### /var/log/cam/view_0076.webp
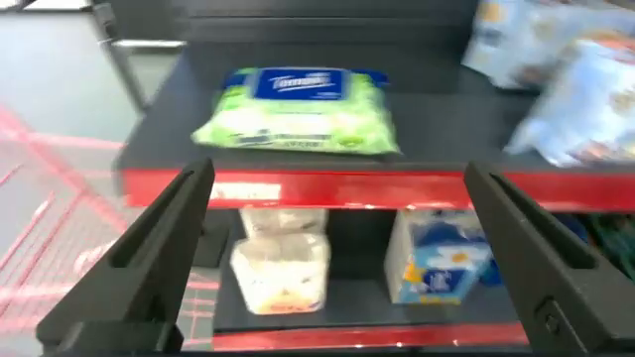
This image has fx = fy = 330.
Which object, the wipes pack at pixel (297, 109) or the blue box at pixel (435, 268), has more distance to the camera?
blue box
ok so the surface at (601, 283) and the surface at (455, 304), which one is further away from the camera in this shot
surface at (455, 304)
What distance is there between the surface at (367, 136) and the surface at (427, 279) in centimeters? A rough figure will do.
38
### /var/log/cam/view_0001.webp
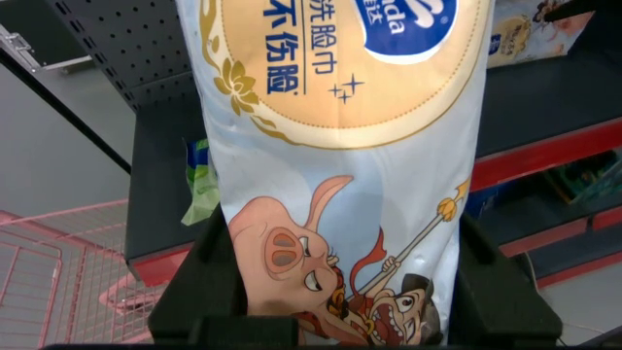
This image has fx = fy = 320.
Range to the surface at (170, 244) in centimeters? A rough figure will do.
39
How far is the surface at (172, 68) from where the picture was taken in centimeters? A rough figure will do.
53
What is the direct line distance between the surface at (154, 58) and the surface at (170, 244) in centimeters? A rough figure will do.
31
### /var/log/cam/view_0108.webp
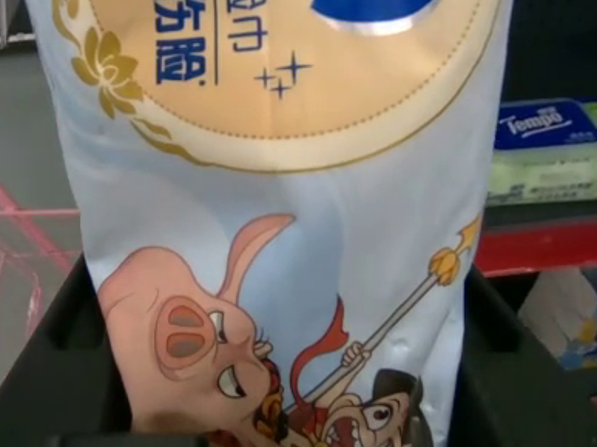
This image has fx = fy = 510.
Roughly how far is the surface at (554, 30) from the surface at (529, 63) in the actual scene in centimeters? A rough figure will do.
7
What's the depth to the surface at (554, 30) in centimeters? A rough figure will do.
69
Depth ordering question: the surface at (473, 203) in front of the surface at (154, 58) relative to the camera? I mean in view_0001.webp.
no
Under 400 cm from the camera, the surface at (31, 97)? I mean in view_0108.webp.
yes
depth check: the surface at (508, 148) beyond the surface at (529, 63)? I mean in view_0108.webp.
no
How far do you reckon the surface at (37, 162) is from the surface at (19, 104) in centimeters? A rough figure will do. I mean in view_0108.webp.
44
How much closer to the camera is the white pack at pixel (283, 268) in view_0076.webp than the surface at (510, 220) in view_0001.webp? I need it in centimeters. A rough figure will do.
25
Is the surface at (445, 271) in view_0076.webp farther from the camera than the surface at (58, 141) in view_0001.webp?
no
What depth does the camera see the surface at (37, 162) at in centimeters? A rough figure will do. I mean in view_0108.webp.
189
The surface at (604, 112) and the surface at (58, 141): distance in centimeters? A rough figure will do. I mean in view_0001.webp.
253
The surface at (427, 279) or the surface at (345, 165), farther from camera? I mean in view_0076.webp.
surface at (427, 279)
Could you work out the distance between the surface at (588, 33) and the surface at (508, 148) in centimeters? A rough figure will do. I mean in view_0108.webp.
35
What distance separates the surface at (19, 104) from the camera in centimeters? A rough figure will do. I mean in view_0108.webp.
212
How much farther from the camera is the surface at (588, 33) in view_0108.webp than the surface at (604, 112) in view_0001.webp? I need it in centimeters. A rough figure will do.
28
